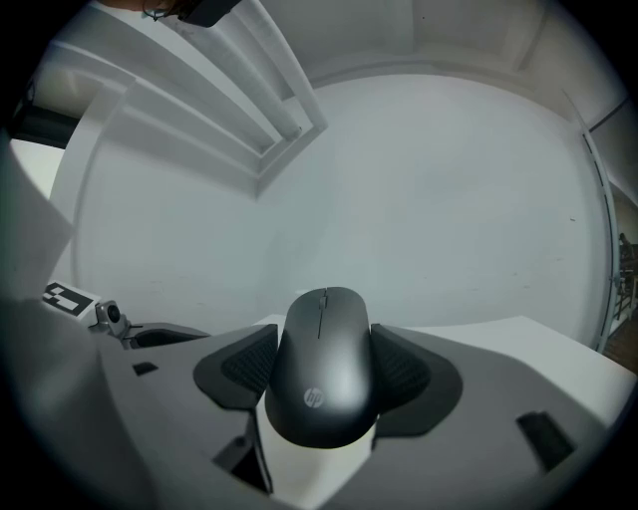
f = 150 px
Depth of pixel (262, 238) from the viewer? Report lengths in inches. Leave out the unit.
39.0
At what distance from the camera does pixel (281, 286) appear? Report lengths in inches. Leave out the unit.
36.4
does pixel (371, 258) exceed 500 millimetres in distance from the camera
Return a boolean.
True
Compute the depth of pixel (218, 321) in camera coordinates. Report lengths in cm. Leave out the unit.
71.3
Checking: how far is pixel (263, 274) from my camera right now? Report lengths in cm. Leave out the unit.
98.1
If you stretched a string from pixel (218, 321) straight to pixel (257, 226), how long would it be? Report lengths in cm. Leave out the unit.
65.9
